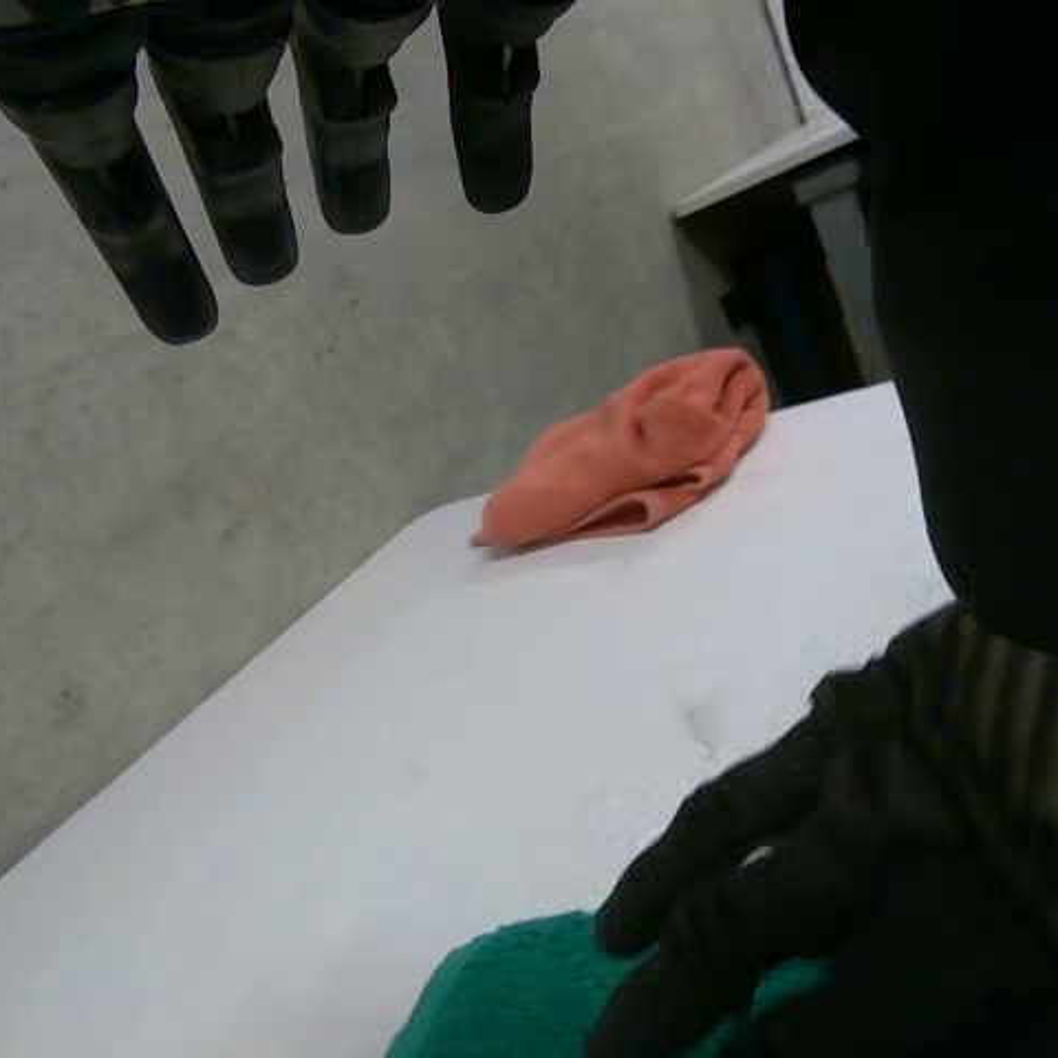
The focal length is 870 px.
How far does the orange cloth at (629, 452) lie from the point of view of this shot?
63 cm.

What is the length of the orange cloth at (629, 452) at its widest or tallest, whichever is longer?
26 cm.

